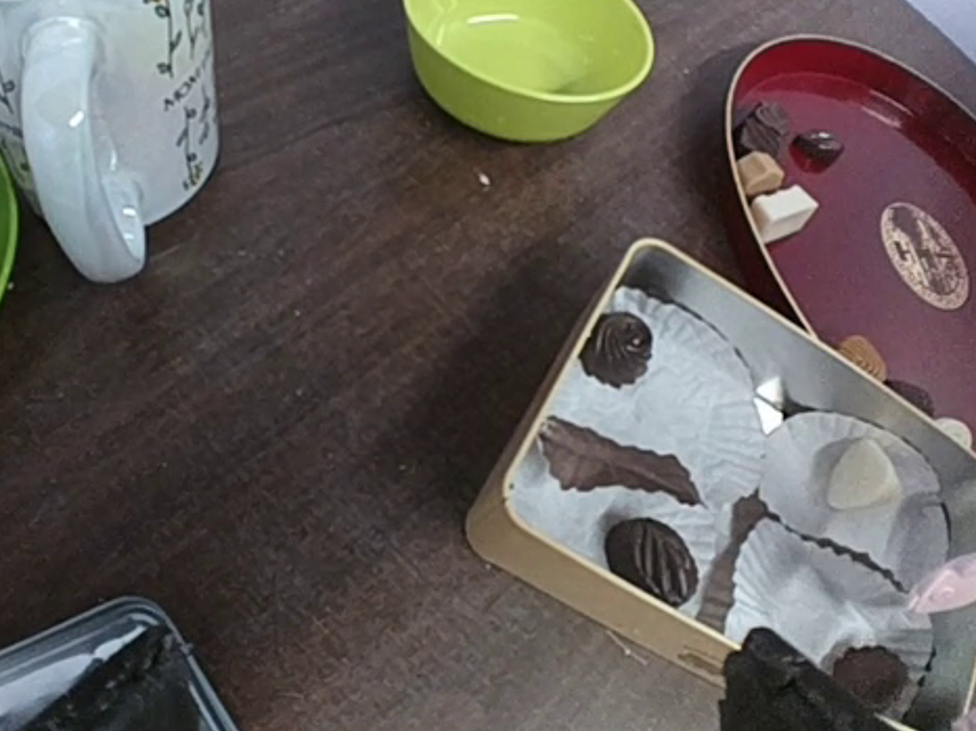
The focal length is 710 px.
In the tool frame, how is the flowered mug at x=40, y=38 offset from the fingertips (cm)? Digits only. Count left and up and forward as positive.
[+10.8, +8.8, +10.3]
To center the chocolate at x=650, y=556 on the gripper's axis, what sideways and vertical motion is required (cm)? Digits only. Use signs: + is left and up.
[-6.3, -7.5]
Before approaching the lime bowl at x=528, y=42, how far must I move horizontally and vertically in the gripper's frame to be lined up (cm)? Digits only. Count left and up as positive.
[-3.4, +7.1]
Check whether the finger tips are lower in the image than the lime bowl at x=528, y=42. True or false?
True.
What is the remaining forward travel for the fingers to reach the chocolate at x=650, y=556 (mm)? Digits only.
101
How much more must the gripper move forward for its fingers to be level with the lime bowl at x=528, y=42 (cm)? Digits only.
29.5
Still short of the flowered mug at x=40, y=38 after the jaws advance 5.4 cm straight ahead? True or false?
True.
